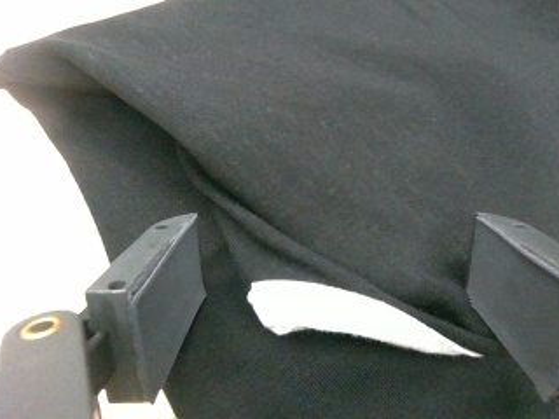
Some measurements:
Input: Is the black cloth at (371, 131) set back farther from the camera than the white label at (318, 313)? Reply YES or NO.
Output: YES
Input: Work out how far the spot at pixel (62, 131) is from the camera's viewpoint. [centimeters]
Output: 16.7 cm
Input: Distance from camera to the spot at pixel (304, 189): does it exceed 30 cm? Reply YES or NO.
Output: NO
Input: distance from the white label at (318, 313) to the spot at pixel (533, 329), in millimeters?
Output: 53 mm
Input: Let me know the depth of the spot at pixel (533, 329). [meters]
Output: 0.075 m
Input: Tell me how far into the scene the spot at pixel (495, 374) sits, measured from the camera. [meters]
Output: 0.106 m
